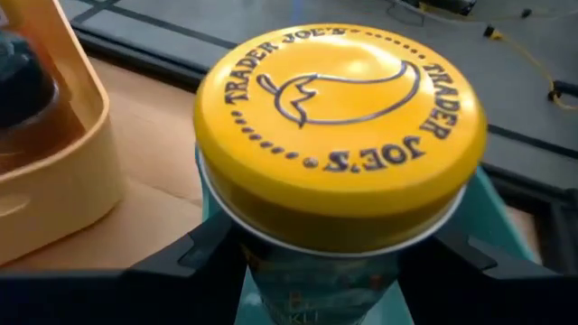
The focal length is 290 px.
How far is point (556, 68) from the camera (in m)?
2.14
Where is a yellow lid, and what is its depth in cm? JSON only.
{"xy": [340, 120], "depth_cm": 5.3}
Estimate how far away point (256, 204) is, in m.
0.05
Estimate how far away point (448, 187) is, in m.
0.05
